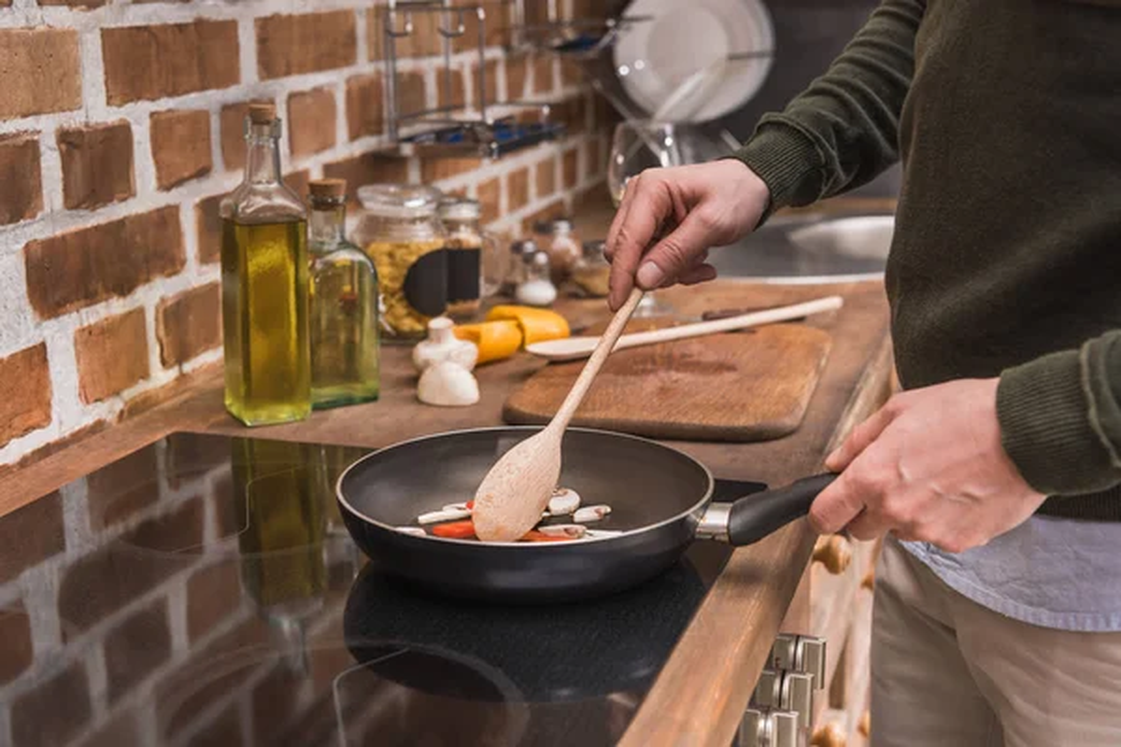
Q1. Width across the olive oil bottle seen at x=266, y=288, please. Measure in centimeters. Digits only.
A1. 6.7

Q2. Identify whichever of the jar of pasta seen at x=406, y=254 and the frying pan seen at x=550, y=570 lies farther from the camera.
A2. jar of pasta

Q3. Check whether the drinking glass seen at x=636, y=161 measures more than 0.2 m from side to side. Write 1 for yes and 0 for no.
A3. 0

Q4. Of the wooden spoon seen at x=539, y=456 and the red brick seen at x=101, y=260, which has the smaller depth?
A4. wooden spoon

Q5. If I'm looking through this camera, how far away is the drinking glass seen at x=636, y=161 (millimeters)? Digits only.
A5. 2361

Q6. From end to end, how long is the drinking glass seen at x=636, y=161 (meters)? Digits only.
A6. 0.212

